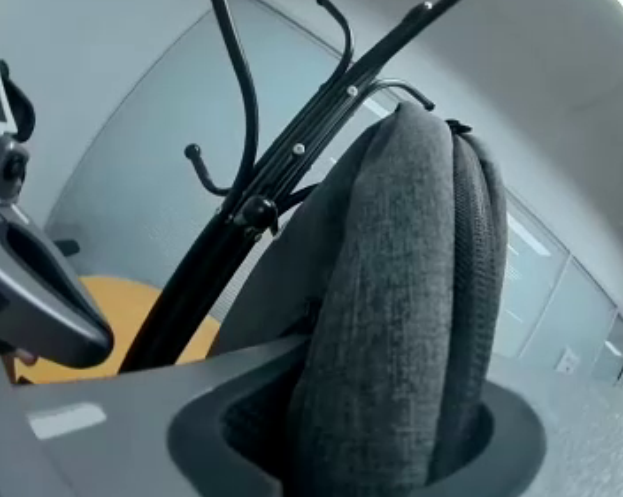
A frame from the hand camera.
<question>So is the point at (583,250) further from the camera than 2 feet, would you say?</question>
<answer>Yes.</answer>
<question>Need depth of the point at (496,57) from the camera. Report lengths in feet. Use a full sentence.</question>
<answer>The point at (496,57) appears at a camera distance of 4.1 feet.</answer>
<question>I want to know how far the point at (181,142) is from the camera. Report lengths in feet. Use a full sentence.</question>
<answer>Judging by eye, the point at (181,142) is 4.5 feet from the camera.</answer>
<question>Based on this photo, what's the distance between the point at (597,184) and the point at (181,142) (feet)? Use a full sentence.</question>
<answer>Going straight from the point at (597,184) to the point at (181,142) covers 9.6 feet.</answer>
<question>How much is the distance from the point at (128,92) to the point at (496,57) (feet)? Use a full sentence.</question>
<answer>The actual distance between the point at (128,92) and the point at (496,57) is close to 8.0 feet.</answer>
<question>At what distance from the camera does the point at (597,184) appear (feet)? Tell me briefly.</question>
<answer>The point at (597,184) is at a depth of 4.3 feet.</answer>
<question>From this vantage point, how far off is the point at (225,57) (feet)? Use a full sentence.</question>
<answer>Along the camera's viewing axis, the point at (225,57) is 4.3 feet out.</answer>
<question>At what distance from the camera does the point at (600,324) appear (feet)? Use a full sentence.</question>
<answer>The point at (600,324) has a depth from the camera of 4.6 feet.</answer>
